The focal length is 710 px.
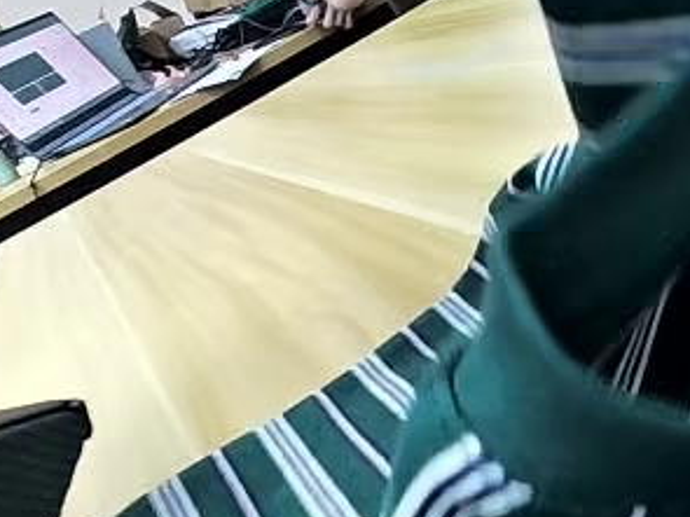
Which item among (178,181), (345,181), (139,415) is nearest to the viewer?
(139,415)

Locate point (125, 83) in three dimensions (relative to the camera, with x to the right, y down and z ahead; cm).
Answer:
(-40.2, -32.0, 144.5)

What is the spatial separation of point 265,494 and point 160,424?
0.096 metres

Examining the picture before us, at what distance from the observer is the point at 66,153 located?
4.212 feet

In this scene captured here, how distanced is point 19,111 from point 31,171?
106 millimetres

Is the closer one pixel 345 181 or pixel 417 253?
pixel 417 253

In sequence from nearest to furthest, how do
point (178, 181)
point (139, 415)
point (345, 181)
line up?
point (139, 415), point (345, 181), point (178, 181)

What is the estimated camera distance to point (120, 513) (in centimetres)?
24.7

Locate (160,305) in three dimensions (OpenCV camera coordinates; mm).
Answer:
(-104, 28, 423)

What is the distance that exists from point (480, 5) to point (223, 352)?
0.574 m

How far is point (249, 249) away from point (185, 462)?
190 millimetres

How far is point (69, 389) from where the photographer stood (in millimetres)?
381

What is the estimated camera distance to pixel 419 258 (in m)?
0.312

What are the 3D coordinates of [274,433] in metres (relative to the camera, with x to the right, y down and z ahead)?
(-0.024, 0.060, 0.243)

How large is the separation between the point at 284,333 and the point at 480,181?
0.122 meters

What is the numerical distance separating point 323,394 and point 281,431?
0.065 feet

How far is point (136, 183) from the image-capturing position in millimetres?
806

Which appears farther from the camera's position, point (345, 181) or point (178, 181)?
point (178, 181)

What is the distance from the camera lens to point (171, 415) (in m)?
0.298

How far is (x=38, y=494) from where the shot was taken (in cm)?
8.8

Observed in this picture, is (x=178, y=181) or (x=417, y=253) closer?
(x=417, y=253)

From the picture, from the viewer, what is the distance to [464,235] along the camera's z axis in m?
0.308

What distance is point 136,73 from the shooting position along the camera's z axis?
1458 millimetres
